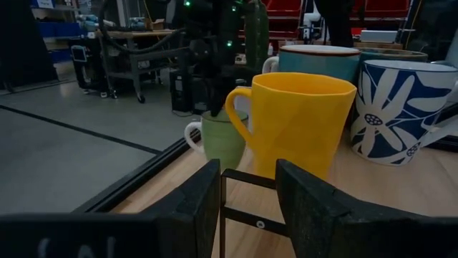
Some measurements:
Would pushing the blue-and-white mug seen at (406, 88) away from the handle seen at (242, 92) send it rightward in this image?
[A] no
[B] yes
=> [B]
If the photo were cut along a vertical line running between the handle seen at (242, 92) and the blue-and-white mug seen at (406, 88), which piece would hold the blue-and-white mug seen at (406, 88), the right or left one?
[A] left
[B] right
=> [B]
